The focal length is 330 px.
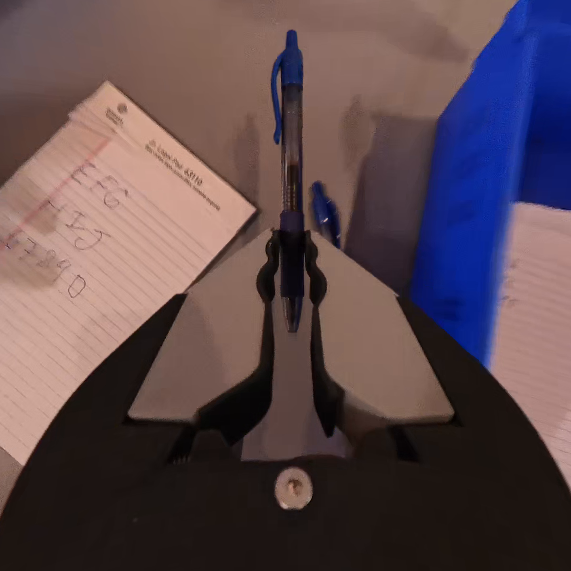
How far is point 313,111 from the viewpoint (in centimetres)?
21.3

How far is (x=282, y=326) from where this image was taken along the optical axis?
8.24 inches

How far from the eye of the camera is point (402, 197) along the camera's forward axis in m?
0.21

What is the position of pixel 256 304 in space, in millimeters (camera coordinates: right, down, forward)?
(-8, 5, 93)

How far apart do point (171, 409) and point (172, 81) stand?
22.2 cm

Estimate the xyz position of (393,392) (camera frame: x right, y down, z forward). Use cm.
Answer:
(2.3, 2.2, 7.0)

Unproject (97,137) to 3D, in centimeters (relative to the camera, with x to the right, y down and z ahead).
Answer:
(-12.0, -9.6, 20.5)

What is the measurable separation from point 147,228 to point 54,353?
0.306ft

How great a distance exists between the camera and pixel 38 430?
0.20m

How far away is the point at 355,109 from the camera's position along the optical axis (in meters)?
0.21

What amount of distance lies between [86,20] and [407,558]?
0.31m

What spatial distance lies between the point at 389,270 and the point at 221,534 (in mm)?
188

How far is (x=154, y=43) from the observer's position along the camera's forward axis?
0.690ft

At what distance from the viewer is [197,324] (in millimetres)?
86

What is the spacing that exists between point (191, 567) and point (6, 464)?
9.00 inches

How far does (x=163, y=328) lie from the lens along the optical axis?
0.279ft

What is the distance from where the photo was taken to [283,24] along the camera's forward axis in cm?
21.4
